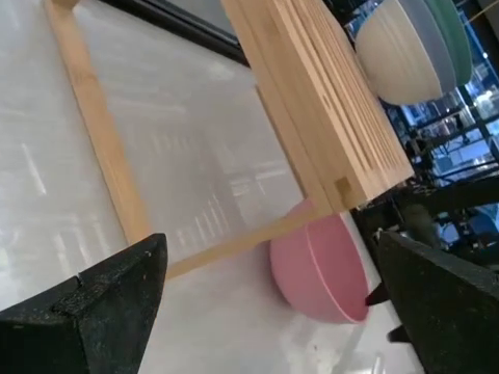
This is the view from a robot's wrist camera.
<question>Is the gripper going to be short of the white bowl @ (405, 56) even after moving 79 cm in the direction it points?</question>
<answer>no</answer>
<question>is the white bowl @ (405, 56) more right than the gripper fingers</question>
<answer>yes</answer>
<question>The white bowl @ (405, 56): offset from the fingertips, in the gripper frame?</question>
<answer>18.6 cm right, 7.0 cm up, 34.0 cm forward</answer>
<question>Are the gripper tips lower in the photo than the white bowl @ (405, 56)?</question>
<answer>yes</answer>
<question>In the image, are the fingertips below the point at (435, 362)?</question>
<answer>no</answer>
